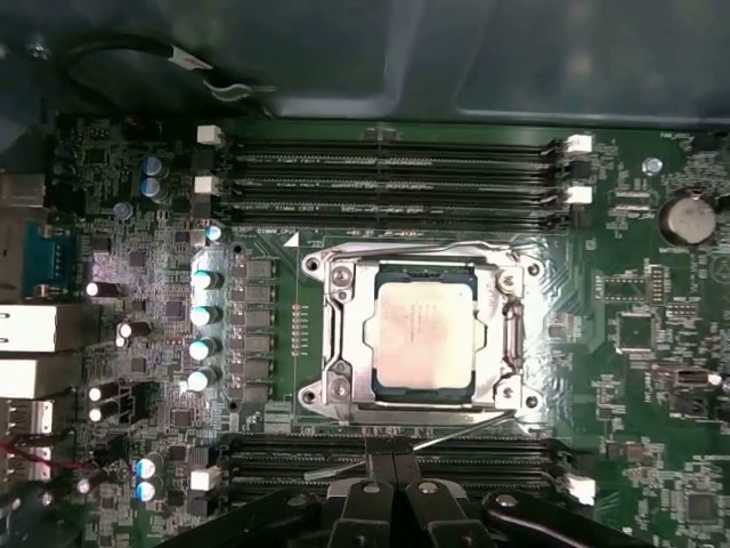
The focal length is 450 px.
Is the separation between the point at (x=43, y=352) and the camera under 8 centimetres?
no
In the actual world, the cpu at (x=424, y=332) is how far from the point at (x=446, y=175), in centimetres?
around 6.7 centimetres
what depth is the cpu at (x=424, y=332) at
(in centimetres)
around 18.4 centimetres
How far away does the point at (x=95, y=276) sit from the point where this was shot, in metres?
around 0.191 metres
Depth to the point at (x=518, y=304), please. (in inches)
around 7.4 inches
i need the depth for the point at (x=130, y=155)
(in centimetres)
around 19.3 centimetres
